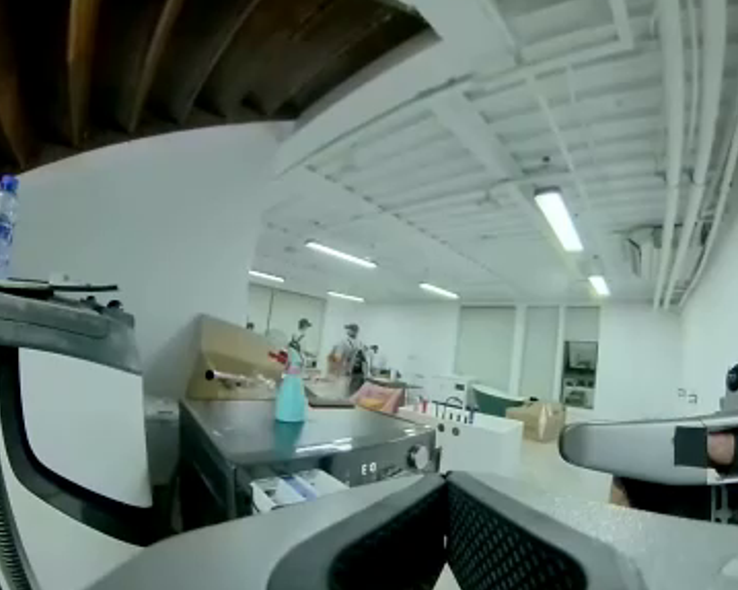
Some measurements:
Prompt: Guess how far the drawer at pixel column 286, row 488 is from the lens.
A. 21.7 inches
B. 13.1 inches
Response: A

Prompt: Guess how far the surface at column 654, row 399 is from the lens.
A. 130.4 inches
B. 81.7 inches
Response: A

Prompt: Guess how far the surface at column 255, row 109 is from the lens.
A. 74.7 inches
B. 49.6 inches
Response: A

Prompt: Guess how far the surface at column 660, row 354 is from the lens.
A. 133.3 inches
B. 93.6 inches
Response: A

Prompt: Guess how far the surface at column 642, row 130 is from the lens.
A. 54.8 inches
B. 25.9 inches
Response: A

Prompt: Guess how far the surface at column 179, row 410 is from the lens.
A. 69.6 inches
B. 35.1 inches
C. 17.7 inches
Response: B

